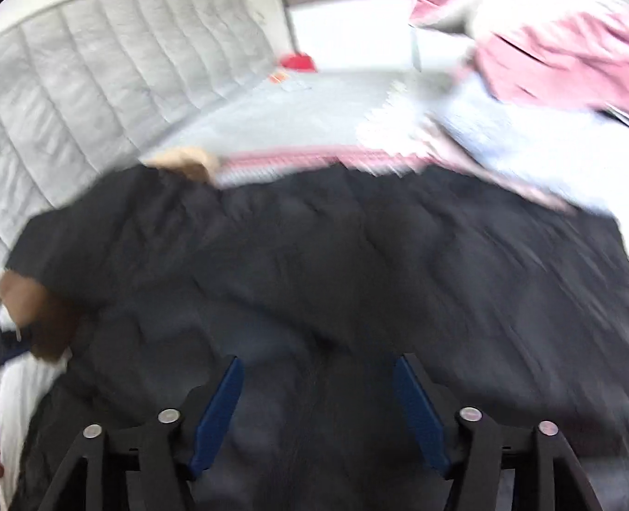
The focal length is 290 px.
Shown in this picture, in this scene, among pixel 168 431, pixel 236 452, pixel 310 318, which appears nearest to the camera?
pixel 168 431

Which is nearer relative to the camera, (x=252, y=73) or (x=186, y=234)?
(x=186, y=234)

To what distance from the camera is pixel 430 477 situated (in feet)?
0.349

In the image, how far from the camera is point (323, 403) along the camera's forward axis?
0.164 m

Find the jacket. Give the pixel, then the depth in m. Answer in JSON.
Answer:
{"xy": [366, 261], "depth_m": 0.227}

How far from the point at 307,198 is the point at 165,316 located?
18.7 cm

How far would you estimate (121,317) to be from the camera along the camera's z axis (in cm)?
23.1

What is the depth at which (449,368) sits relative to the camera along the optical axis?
0.502 feet

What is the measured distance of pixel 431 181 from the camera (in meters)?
0.290

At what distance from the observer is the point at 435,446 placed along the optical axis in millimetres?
62

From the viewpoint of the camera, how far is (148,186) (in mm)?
349

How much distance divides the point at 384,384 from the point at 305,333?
71 millimetres

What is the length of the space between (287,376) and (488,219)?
21.5 centimetres

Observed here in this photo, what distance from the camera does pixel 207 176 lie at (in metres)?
0.430

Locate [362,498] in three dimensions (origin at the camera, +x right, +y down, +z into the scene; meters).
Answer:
(0.025, 0.129, 0.112)

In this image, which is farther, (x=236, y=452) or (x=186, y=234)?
(x=186, y=234)

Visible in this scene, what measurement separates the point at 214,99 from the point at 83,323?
960 mm

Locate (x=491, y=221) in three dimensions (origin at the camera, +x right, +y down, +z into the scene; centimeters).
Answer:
(15.8, -3.4, 22.2)

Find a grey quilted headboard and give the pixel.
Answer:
(65, 113)
